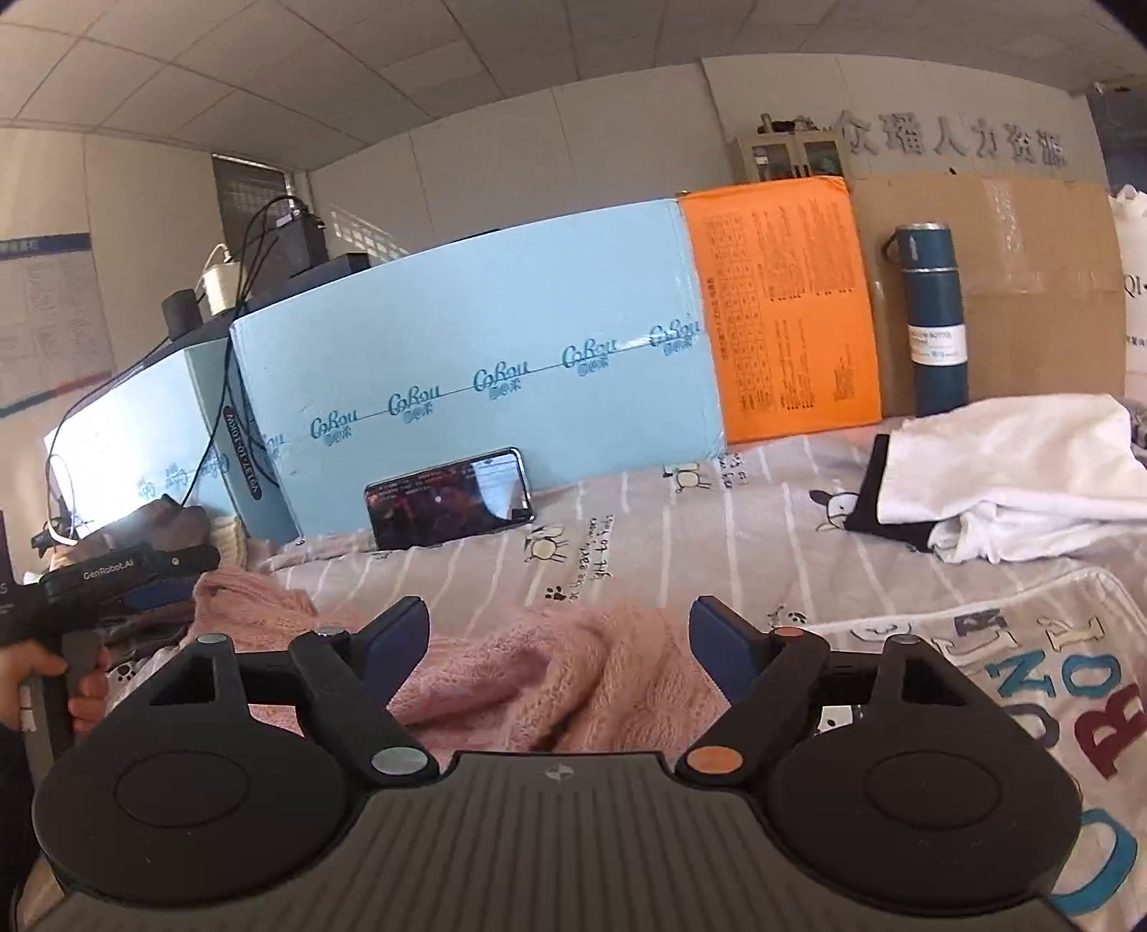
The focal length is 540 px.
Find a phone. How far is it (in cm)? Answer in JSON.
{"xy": [448, 495], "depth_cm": 51.2}
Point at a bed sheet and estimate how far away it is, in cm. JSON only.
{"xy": [645, 545], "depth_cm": 38.3}
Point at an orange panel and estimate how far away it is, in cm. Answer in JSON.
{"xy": [781, 301], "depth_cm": 52.0}
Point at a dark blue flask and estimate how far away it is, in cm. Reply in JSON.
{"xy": [932, 315], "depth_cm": 41.6}
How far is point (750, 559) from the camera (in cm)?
34.1
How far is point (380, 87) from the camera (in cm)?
266.1
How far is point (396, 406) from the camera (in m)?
0.500
